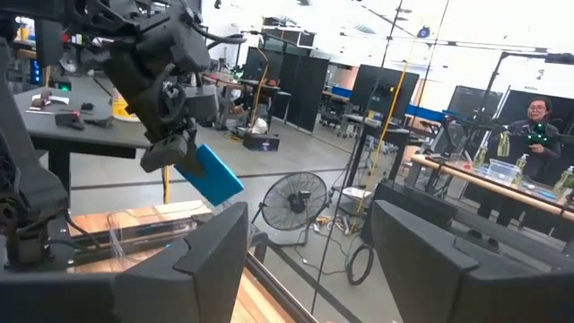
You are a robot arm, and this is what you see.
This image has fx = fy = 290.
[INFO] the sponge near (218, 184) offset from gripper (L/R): left: 4.7 in
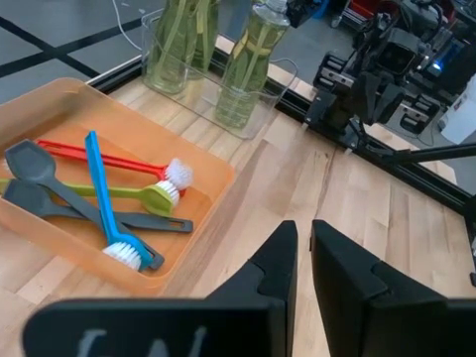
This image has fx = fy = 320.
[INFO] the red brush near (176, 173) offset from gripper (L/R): left: 5.6 in
